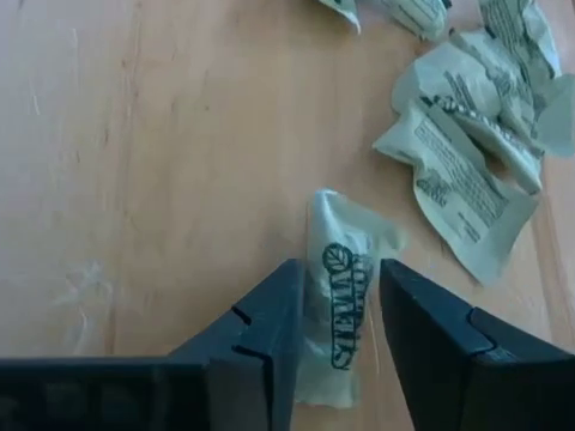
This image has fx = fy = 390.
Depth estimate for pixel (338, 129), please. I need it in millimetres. 127 mm
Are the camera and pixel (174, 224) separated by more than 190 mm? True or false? false
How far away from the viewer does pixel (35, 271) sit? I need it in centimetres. 10.4 cm
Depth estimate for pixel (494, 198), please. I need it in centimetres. 12.0 cm
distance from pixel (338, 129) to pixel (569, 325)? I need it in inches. 3.9 in
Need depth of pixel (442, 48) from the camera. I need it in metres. 0.128 m
